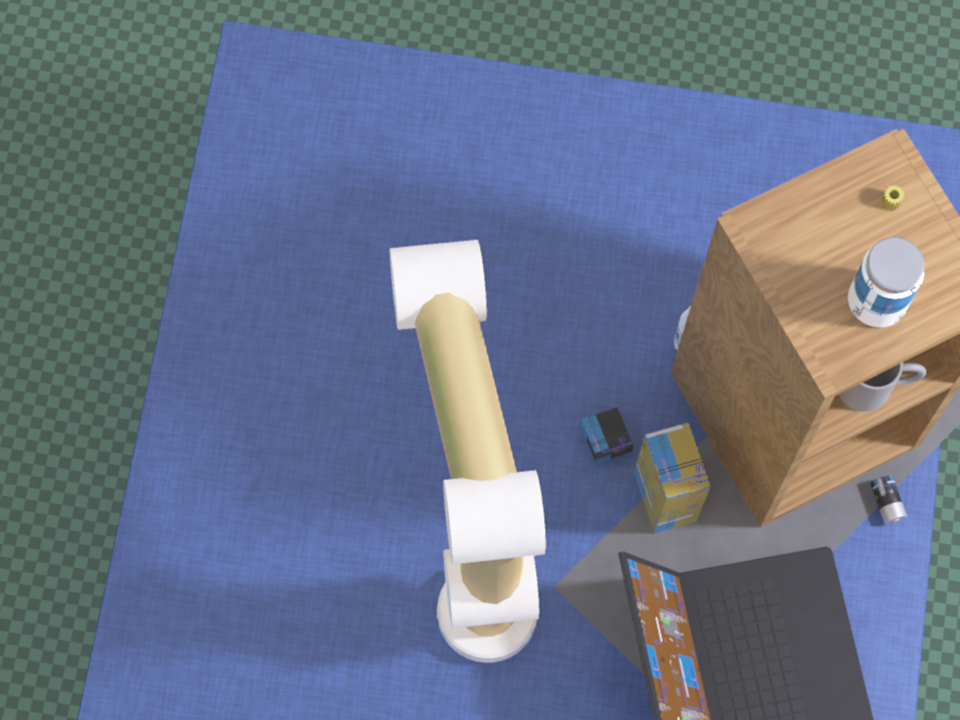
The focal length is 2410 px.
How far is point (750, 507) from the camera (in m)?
3.35
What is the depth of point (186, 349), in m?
3.42
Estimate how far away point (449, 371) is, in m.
2.99
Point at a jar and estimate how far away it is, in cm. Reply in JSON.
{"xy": [886, 282], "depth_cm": 274.6}
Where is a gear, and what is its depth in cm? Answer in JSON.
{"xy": [895, 195], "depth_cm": 290.5}
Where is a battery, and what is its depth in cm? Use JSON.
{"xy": [888, 500], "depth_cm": 333.7}
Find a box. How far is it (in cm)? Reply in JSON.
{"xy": [671, 477], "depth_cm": 319.3}
